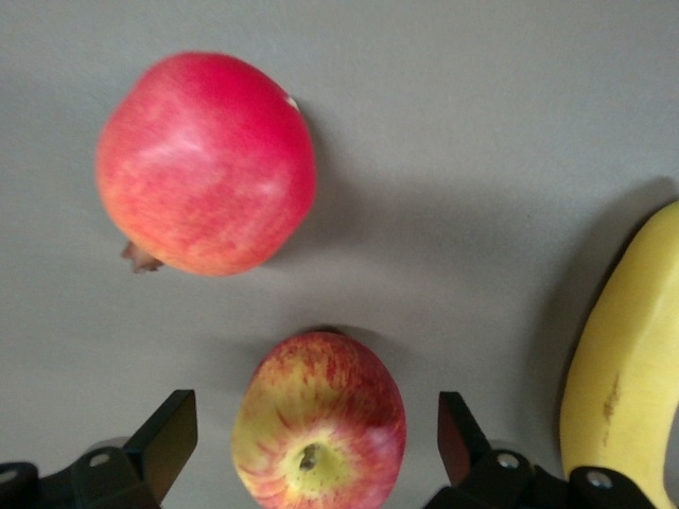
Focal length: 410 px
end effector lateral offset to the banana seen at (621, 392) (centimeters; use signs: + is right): +12.7
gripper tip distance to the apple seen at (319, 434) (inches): 0.5
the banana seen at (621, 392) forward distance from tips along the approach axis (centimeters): 0.8
